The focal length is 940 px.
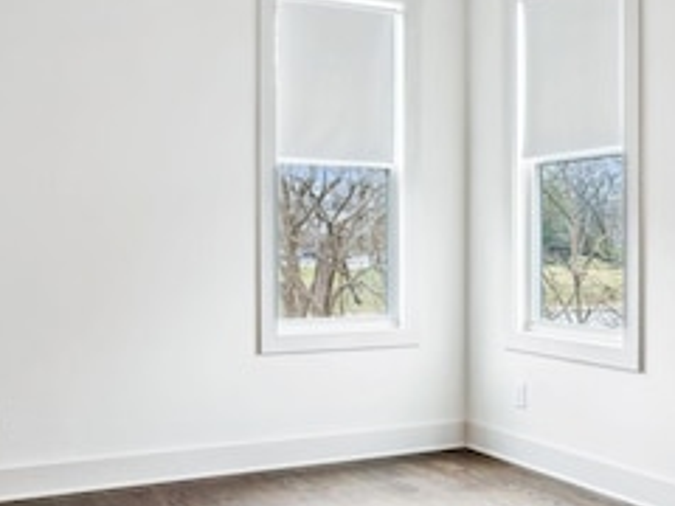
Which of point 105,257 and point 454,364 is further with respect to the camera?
point 454,364

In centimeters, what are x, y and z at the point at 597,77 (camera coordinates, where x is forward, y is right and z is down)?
(444, 122, -83)

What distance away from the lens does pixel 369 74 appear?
505cm

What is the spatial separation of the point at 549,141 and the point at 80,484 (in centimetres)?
281

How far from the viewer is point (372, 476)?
4.61 m

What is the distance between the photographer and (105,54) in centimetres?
431

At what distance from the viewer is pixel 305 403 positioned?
15.8 ft

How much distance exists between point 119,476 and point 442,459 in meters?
1.70

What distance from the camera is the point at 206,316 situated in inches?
179

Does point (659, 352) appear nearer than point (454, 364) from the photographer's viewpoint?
Yes

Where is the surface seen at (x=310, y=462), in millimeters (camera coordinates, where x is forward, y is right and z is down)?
(4801, -143, 1076)

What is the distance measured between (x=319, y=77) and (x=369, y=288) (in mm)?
1166

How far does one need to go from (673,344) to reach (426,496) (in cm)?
128

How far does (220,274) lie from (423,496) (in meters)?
1.43

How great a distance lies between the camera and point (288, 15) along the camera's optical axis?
483 centimetres

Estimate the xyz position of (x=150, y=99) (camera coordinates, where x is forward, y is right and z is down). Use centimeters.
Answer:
(442, -89, -73)

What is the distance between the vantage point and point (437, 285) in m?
5.21

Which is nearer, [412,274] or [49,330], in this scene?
[49,330]

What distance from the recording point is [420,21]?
203 inches

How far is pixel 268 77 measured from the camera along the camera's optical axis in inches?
185

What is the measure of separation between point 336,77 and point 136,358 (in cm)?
180
